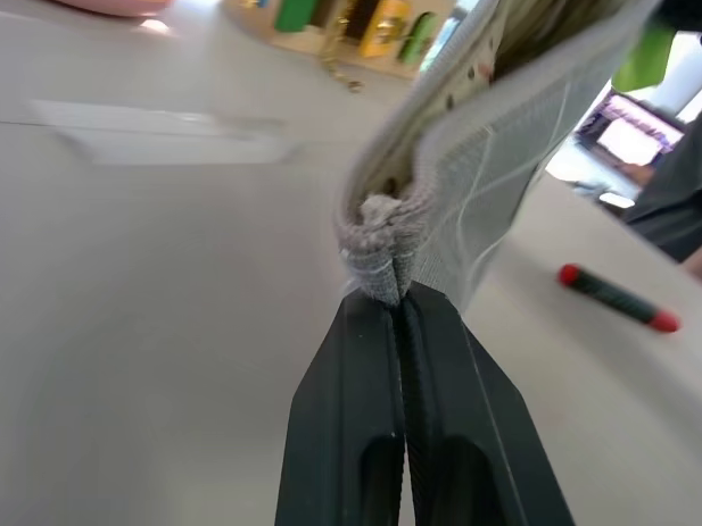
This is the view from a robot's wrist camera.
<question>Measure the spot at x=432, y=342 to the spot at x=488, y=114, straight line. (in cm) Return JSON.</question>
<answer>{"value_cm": 5.7}</answer>
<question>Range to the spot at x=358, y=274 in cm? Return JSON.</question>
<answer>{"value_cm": 7.5}</answer>
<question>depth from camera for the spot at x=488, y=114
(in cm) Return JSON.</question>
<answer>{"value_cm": 9.9}</answer>
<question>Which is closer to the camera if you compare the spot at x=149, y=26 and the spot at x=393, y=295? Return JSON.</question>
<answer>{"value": "spot at x=393, y=295"}</answer>
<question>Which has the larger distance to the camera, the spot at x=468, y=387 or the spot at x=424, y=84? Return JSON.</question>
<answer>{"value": "spot at x=424, y=84"}</answer>
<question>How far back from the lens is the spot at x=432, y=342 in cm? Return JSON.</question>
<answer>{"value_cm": 6.9}</answer>
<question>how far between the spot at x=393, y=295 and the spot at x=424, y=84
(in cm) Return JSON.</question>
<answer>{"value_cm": 4.2}</answer>
